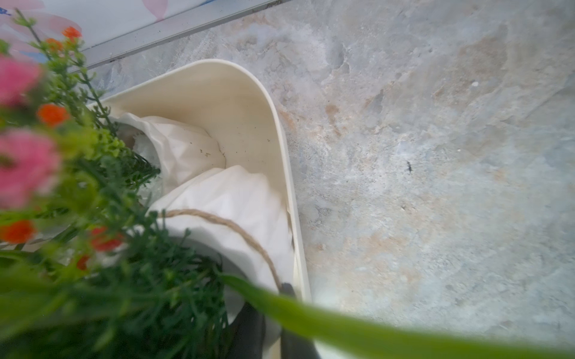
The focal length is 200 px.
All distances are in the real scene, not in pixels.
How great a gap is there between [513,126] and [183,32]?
0.30m

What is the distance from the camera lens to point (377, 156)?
167 mm

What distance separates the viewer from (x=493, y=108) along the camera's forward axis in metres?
0.15

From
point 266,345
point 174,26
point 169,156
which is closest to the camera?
point 266,345

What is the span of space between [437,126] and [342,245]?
0.380 feet

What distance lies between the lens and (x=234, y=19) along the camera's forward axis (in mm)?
196

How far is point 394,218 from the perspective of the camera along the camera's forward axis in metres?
0.17

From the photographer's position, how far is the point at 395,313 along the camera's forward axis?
169 millimetres

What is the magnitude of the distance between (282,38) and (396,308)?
240mm

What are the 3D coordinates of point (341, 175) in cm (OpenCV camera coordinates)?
(5.7, -0.4, 17.4)

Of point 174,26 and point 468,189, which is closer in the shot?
point 468,189

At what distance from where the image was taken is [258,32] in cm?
18.9

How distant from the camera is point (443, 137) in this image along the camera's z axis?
155 millimetres

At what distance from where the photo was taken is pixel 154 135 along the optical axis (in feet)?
0.44

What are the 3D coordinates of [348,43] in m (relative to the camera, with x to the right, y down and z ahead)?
(0.061, -0.106, 0.169)

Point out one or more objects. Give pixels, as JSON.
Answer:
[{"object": "end pot", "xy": [243, 192]}]

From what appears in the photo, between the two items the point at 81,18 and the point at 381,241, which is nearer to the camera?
the point at 381,241
